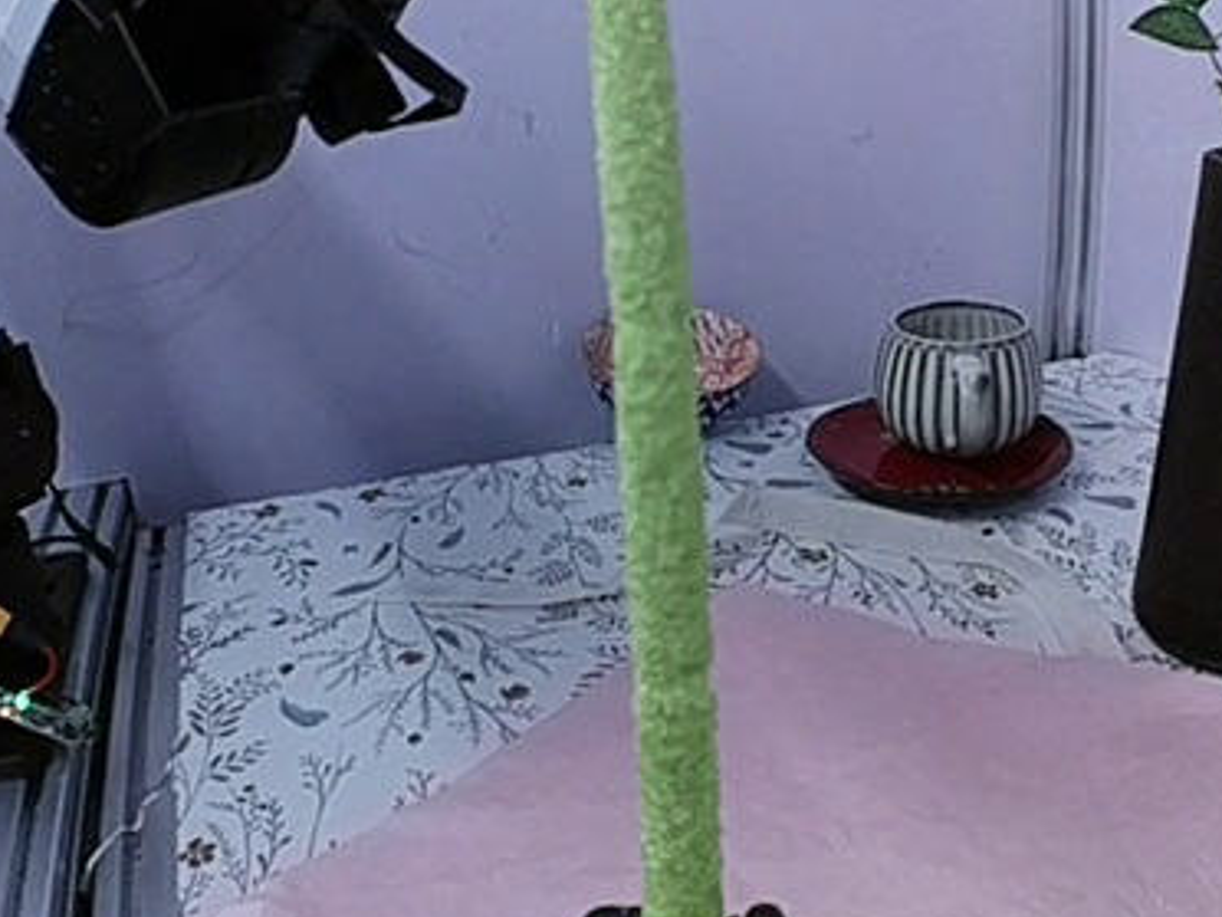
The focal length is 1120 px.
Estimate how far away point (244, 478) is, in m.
0.705
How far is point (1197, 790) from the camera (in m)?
0.350
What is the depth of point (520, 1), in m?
0.682
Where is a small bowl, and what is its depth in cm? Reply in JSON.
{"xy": [727, 353], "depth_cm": 73.5}
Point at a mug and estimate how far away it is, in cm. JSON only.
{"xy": [964, 382], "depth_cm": 60.0}
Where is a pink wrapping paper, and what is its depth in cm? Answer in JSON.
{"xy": [1121, 912], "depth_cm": 30.4}
